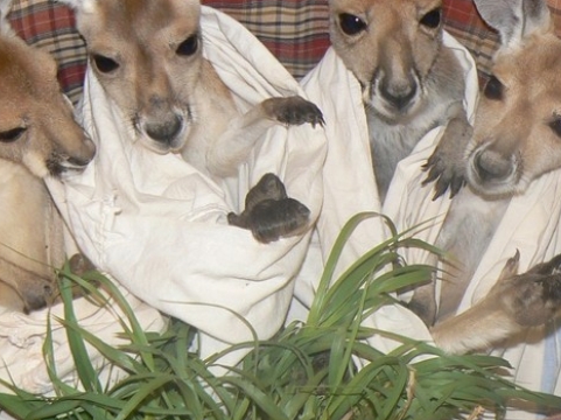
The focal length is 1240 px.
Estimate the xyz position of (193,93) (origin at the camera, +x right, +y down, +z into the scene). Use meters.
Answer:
(-0.17, -0.23, 2.43)

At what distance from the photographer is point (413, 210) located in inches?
98.8

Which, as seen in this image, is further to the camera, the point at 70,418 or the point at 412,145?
the point at 412,145

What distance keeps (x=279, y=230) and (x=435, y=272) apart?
1.36ft

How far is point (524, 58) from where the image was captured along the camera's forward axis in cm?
232

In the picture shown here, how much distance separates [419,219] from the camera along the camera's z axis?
8.18 feet

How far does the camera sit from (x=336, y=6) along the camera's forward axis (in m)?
2.42

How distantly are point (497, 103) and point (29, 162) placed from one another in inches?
34.7

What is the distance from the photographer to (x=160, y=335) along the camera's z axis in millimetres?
2219

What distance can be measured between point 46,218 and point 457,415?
90 centimetres

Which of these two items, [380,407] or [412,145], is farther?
[412,145]

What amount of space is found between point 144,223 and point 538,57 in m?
0.80

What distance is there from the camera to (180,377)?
6.73ft

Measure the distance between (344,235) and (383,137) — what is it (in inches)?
12.8

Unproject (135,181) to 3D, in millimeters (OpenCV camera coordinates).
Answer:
(-284, -56, 2422)

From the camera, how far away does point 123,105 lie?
2.37 meters

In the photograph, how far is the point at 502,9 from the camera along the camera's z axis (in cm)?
235

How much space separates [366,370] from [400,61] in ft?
1.95

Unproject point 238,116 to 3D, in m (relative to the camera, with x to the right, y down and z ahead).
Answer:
(-0.09, -0.19, 2.52)

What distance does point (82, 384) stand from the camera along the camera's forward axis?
2188 mm
